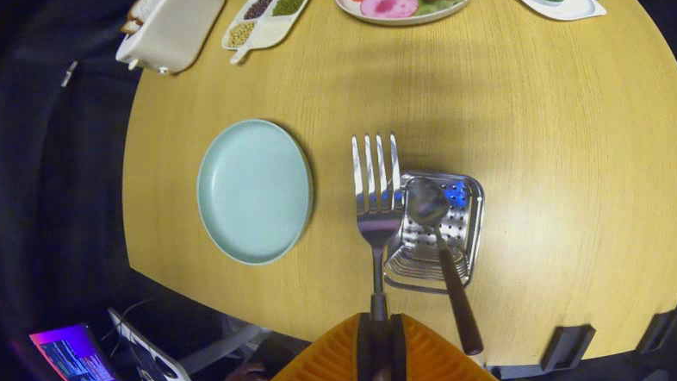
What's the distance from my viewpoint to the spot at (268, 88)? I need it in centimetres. ~37.5 centimetres
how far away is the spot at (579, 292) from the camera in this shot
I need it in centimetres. ~21.0 centimetres
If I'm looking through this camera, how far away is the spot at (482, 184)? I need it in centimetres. ~26.5 centimetres
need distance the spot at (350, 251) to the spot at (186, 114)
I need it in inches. ~16.0 inches
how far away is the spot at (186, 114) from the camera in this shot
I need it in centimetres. ~45.2 centimetres
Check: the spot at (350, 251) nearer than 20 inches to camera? Yes
